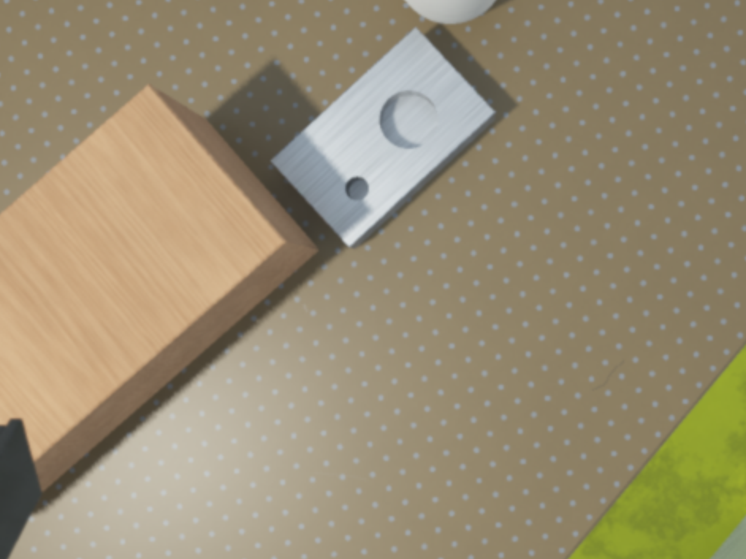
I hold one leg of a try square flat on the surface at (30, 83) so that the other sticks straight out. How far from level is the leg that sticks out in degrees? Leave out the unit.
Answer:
90
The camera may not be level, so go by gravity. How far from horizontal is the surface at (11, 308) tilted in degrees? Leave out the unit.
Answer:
0
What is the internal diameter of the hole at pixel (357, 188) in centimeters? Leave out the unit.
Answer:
1.1
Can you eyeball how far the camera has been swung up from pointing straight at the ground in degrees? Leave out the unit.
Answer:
6
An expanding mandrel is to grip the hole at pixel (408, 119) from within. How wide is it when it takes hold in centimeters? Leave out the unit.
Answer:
2.7
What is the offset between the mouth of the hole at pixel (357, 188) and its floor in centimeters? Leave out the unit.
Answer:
1.5
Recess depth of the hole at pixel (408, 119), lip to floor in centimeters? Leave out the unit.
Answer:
1.2
